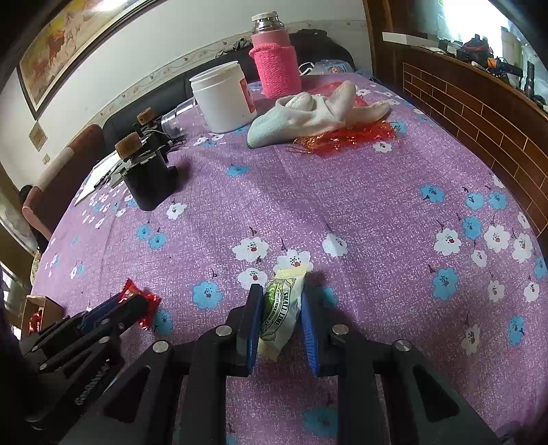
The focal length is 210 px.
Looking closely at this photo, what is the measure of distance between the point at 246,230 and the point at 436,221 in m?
0.155

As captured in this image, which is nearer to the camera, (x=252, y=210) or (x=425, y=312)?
(x=425, y=312)

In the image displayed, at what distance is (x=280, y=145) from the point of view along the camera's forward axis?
0.712 ft

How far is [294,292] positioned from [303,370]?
0.047 meters

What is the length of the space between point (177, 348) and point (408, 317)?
0.123 m

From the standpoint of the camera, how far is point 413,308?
0.347 ft

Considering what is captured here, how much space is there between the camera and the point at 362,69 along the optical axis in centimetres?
102.2

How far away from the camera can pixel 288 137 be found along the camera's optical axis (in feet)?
0.683

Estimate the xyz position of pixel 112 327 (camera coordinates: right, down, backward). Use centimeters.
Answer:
(-10.6, 5.9, -9.3)

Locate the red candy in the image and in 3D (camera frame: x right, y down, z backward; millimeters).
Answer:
(151,305), at (-104, 57, -142)

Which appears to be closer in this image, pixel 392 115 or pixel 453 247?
pixel 453 247

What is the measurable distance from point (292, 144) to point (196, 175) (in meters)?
0.117

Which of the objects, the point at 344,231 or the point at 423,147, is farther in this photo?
the point at 423,147

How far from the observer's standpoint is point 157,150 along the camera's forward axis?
8.04 inches

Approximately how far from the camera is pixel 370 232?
14.2cm

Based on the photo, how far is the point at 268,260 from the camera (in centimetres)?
15.0

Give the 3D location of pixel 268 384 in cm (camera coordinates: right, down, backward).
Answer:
(-0.6, 8.7, -10.1)

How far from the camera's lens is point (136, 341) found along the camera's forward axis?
13.0cm
